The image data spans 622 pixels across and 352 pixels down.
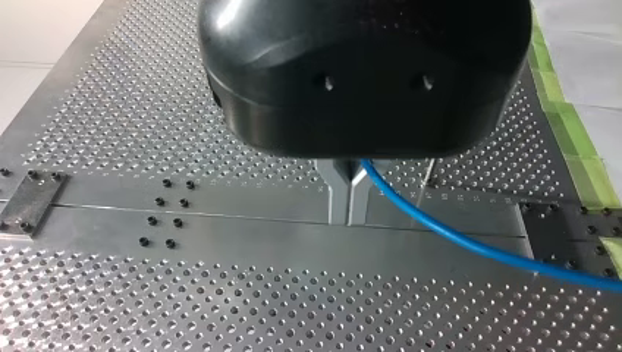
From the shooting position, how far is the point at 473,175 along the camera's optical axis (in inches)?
23.49

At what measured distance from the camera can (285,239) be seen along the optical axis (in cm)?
52.3

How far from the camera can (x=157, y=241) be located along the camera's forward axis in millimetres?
517

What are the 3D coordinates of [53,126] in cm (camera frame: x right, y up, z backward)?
(-37.4, 9.0, -63.8)

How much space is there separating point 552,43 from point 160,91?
0.70 m

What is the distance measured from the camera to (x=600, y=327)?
1.509 feet

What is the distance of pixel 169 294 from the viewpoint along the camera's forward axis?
474 mm

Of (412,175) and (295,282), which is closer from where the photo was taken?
(295,282)

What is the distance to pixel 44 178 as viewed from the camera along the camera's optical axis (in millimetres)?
571

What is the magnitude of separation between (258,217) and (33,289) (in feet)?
0.82

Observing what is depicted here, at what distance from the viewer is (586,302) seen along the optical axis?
0.48 meters

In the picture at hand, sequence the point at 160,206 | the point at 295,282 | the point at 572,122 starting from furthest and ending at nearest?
the point at 572,122, the point at 160,206, the point at 295,282

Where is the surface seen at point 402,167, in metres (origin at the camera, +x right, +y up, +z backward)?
(0.117, 0.030, -0.603)

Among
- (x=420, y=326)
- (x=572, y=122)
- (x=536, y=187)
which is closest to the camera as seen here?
(x=420, y=326)

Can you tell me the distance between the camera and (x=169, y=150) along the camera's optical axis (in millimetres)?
615

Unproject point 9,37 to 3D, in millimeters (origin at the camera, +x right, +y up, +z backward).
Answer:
(-1211, 603, -1757)

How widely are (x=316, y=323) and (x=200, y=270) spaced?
0.14 metres

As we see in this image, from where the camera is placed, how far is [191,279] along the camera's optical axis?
0.49 m

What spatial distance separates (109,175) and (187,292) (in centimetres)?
21.2

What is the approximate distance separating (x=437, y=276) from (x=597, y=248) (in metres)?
0.20

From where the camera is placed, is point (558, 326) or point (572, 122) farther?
point (572, 122)

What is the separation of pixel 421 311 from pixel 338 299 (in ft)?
0.29
